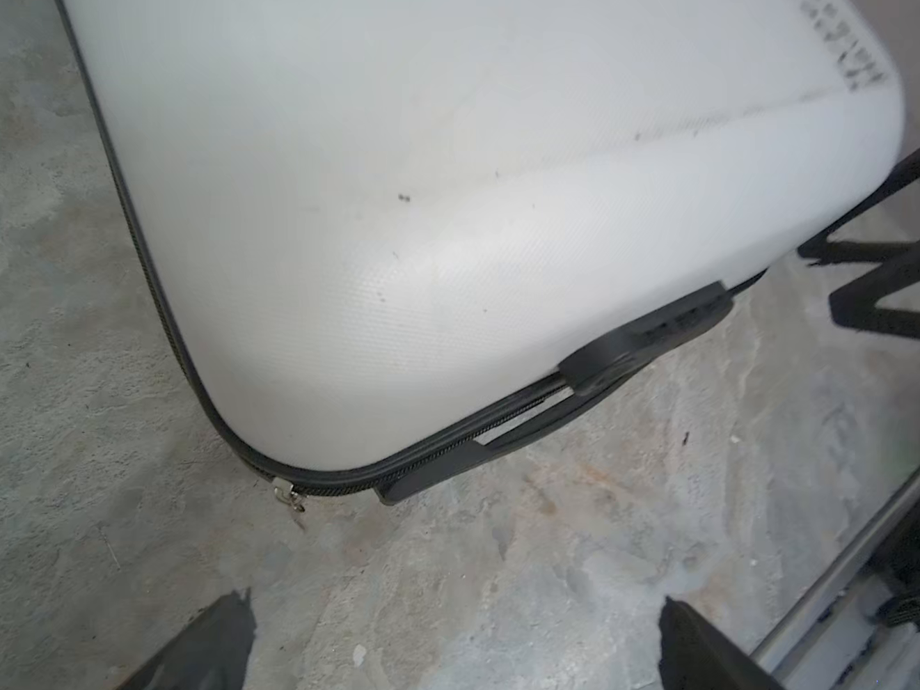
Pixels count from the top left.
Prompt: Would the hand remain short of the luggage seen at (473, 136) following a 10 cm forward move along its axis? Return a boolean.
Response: False

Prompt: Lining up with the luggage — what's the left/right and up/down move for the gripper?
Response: Right 0.6 cm / up 8.0 cm

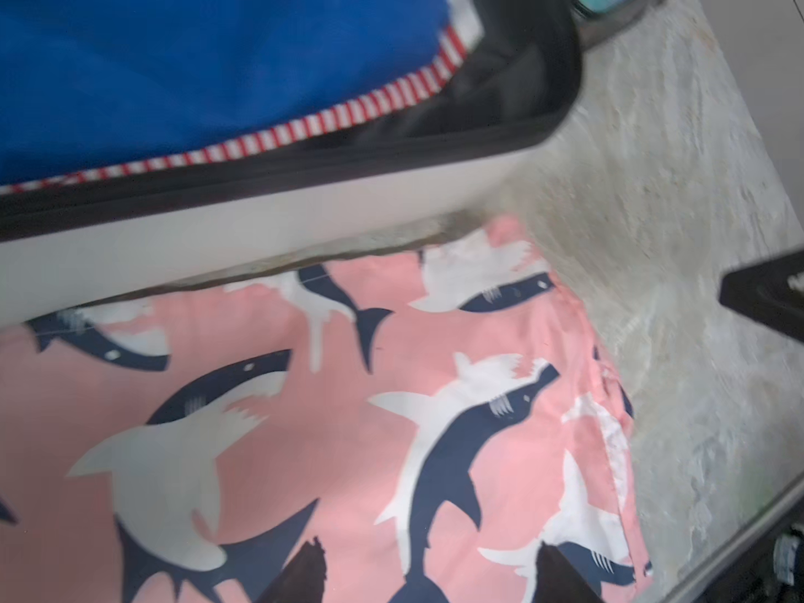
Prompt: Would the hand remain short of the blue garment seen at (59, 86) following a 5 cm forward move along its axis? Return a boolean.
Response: True

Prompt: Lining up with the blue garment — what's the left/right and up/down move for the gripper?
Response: Left 13.4 cm / up 10.8 cm

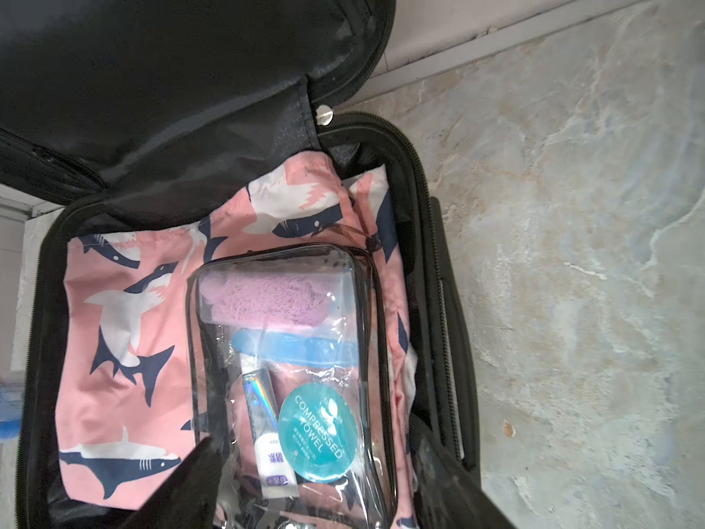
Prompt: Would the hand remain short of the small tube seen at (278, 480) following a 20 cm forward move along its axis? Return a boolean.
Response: False

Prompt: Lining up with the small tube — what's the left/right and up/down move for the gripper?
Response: Left 2.3 cm / down 13.5 cm

